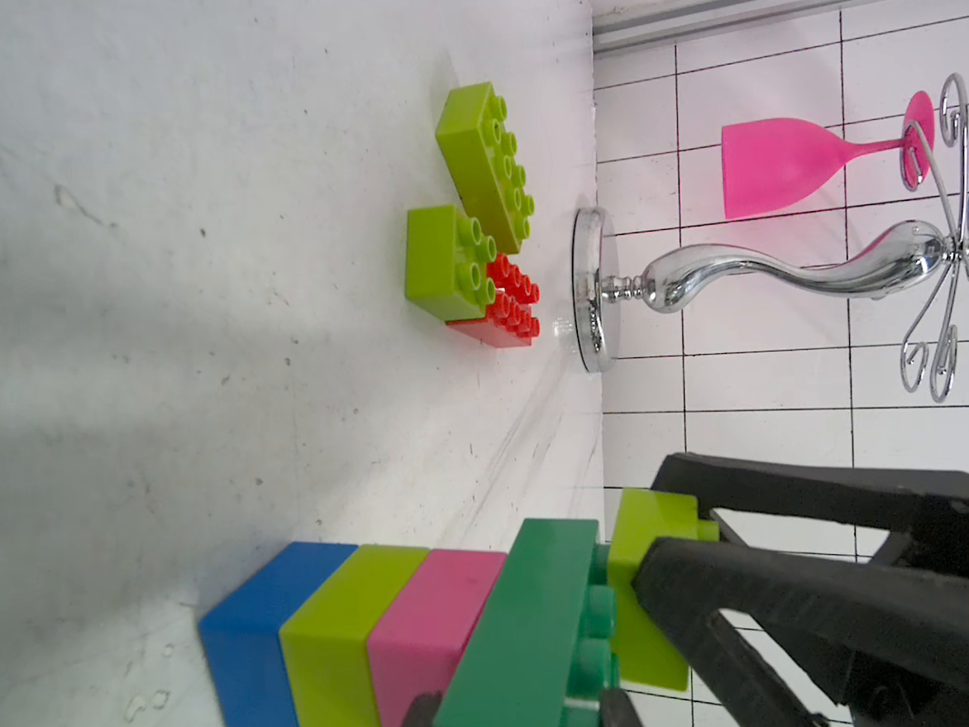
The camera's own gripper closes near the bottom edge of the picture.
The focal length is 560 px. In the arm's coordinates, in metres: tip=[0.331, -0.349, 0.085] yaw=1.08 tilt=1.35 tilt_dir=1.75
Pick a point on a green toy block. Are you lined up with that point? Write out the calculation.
Green toy block: at (332, 622)
Where the gripper would land if lowered straight down: (324, 694)
Offset right in the image: about 0.003 m
Offset up in the image: about 0.012 m
Image right, in the arm's axes = (cos(yaw), sin(yaw)) = (cos(1.08), sin(1.08)) = (0.471, 0.882)
Image up, in the arm's axes = (-sin(yaw), cos(yaw)) = (-0.882, 0.471)
Move = offset right * image right + offset up * image up = 0.003 * (0.471, 0.882) + 0.012 * (-0.882, 0.471) = (-0.009, 0.008) m
Goal = tip + move = (0.331, -0.349) + (-0.009, 0.008) = (0.322, -0.341) m
Distance to move = sqrt((-0.009)^2 + 0.008^2) = 0.012 m
Lined up (within 0.02 m)? 0.012 < 0.02, so yes
